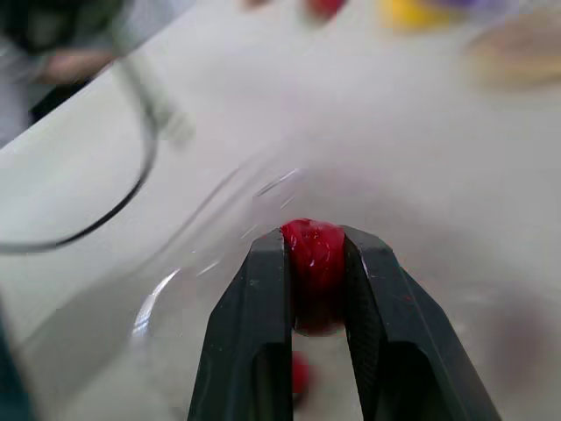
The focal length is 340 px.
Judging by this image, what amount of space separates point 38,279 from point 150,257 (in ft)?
0.44

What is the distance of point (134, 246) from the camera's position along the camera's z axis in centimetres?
32.0

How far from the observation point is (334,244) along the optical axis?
0.271 feet

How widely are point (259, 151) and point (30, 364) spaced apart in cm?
26.8

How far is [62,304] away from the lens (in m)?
0.31

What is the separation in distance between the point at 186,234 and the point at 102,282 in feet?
0.29

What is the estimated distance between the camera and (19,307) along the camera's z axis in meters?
0.33

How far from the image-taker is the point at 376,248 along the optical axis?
78 mm

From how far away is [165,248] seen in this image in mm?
305

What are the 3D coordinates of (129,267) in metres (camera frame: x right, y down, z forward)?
(-0.134, 0.051, 0.306)

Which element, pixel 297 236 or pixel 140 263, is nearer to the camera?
pixel 297 236

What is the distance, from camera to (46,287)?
32.9 centimetres

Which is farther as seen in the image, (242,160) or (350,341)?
(242,160)

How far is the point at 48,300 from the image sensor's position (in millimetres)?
318

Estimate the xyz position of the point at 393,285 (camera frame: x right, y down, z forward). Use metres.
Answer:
(0.022, 0.014, 0.066)

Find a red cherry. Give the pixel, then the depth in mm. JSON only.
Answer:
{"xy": [313, 267], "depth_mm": 80}

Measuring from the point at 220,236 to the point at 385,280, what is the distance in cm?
23.5

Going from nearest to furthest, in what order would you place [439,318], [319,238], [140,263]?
1. [439,318]
2. [319,238]
3. [140,263]
